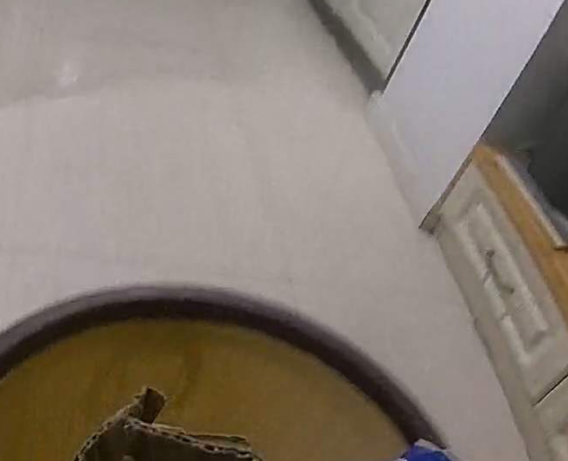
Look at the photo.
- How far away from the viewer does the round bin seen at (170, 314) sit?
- 30.5 centimeters
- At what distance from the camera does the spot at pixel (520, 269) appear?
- 114.9 centimeters
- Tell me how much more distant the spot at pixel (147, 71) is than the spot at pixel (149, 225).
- 40.4 centimeters
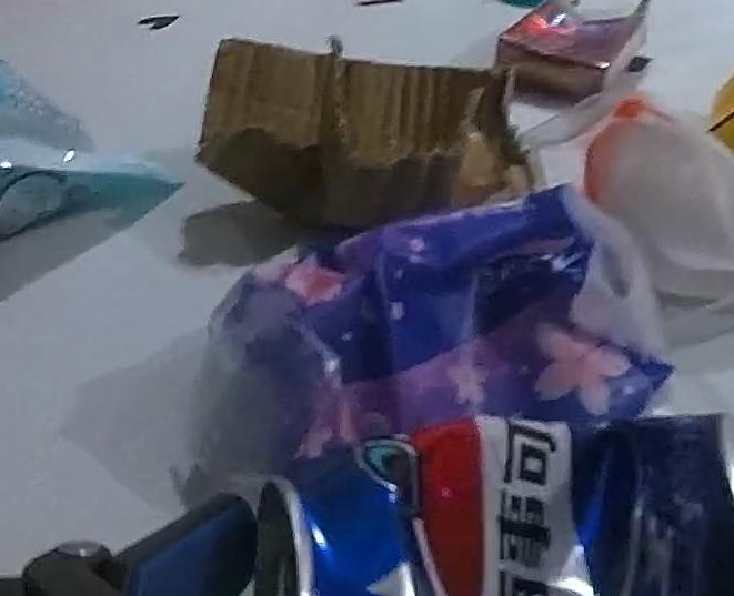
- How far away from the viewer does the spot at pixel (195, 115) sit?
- 37.3 centimeters
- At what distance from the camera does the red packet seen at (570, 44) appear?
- 36.9 centimeters
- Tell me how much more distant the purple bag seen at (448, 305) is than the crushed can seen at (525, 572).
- 9.6 centimeters
